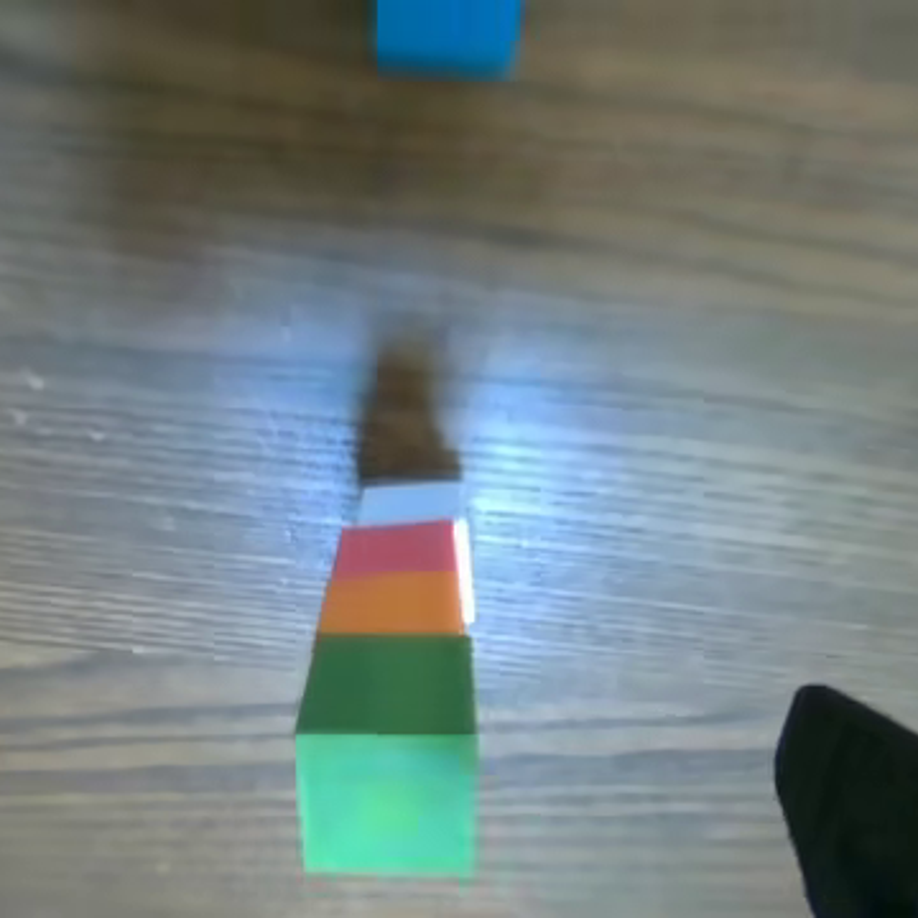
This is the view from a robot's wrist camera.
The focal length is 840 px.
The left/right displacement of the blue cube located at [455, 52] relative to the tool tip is 13mm right.
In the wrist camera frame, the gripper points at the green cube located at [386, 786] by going down.
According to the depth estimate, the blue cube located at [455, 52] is 160mm from the camera.
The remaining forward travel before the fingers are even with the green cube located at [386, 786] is 14mm.
